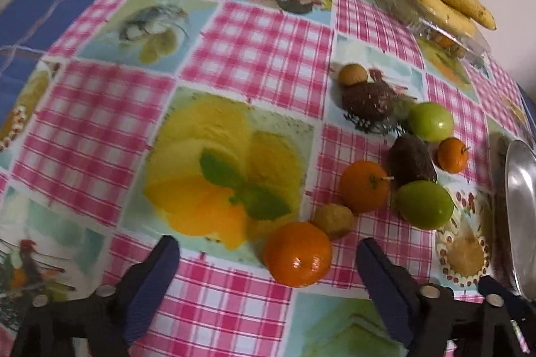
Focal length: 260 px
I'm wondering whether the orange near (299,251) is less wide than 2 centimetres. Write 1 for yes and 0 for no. 0
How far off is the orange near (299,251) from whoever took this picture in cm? Approximately 13.2 centimetres.
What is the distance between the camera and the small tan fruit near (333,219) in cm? Approximately 15.4 centimetres.
